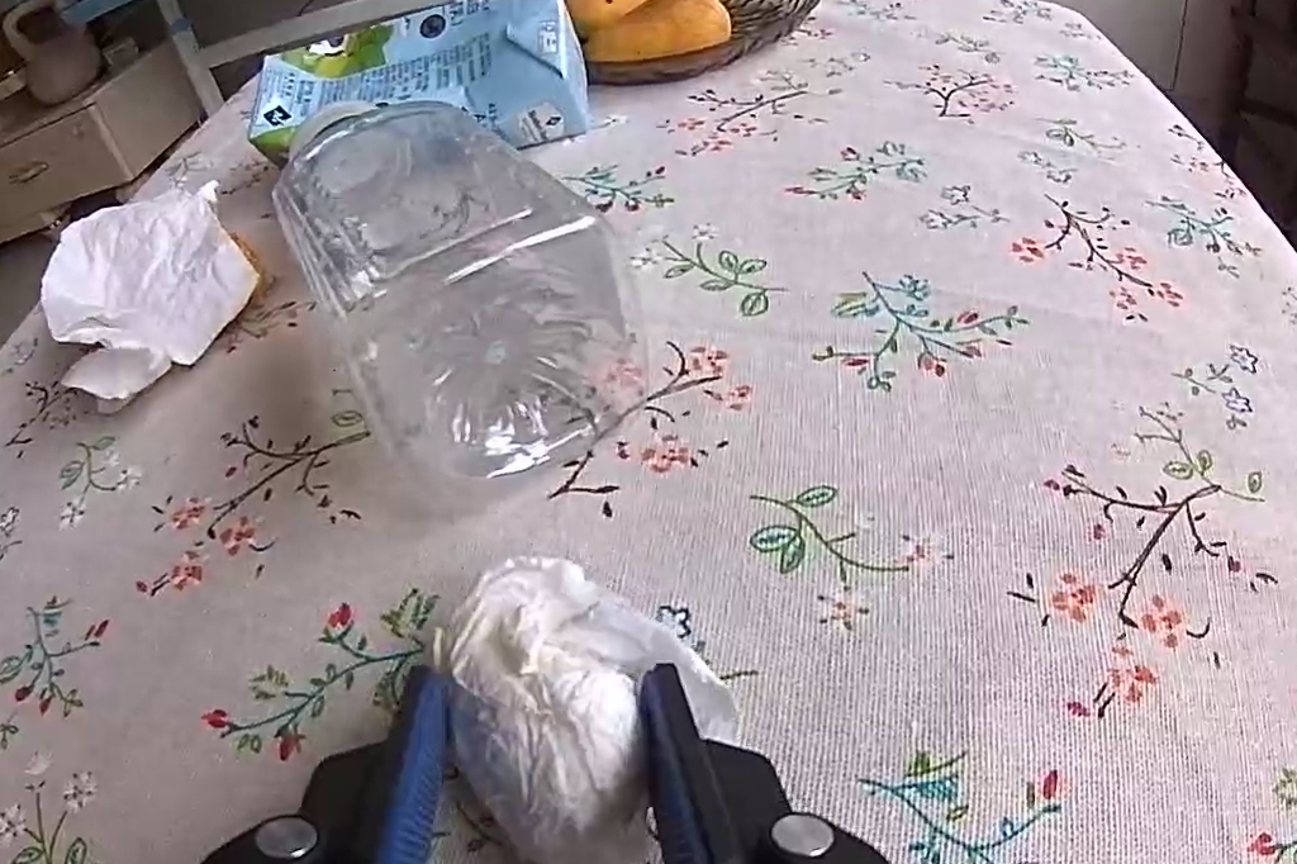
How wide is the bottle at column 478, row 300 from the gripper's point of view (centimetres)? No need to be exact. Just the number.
5
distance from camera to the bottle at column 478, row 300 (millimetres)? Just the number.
136
